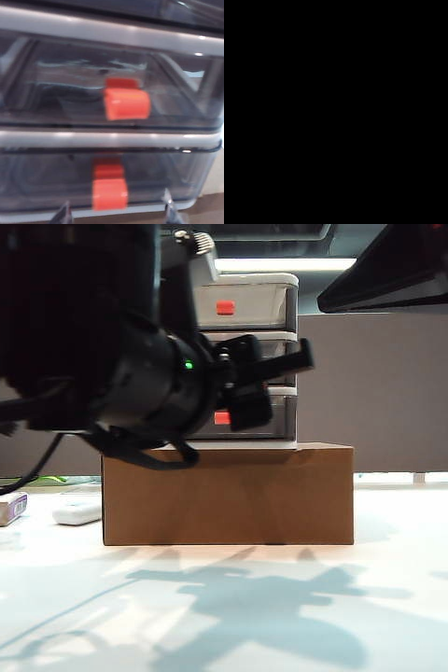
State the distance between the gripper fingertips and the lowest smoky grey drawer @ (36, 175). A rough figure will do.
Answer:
Measured at the fingertips, my distance to the lowest smoky grey drawer @ (36, 175) is 59 millimetres.
